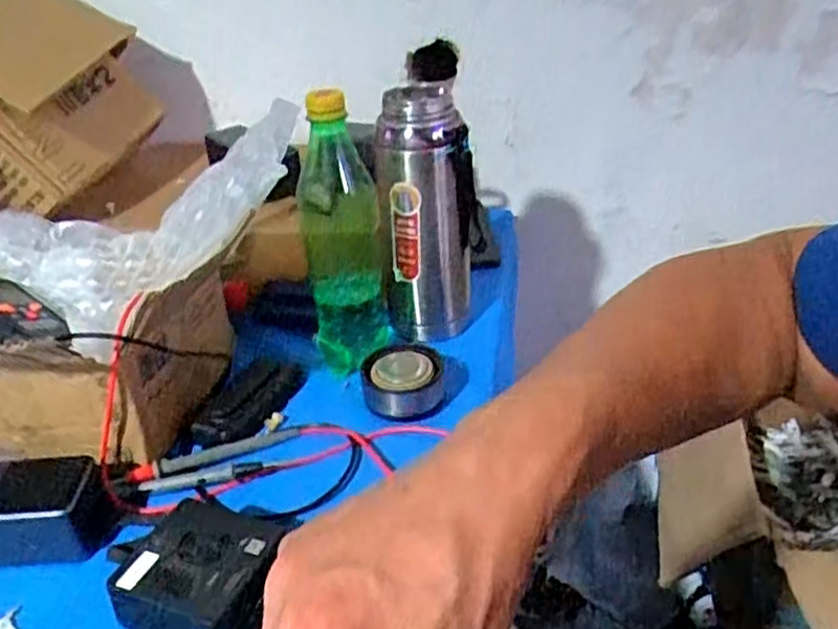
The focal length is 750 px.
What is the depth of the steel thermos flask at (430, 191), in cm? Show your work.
Edges: (415, 49), (445, 340)
True size ≈ 26.2 cm
Size in the image = √((445 - 415)² + (340 - 49)²) = 293 px
Depth = focal length × true size / size in the image = 750 × 26.2 / 293 = 67.1 cm
